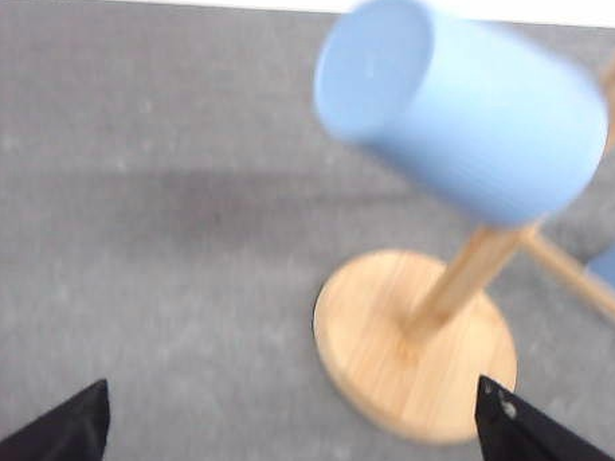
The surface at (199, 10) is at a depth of 63.8 centimetres.
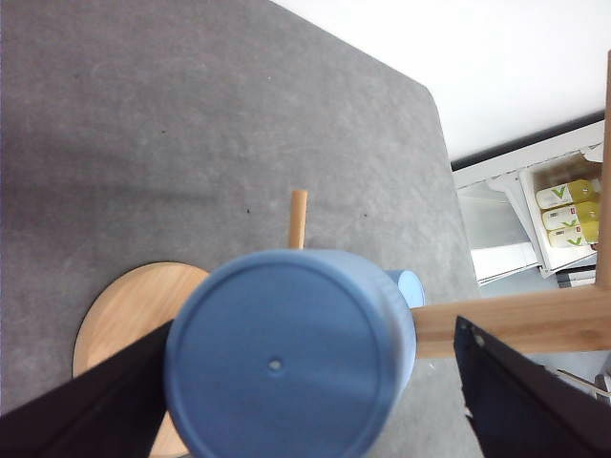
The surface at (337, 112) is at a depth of 64.1 centimetres.
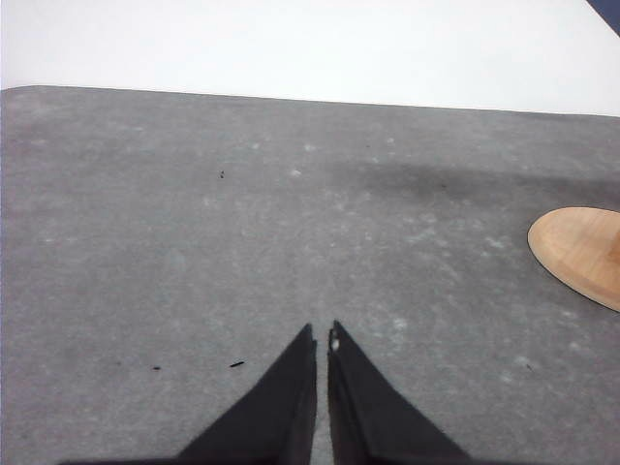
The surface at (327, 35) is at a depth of 65.3 centimetres.
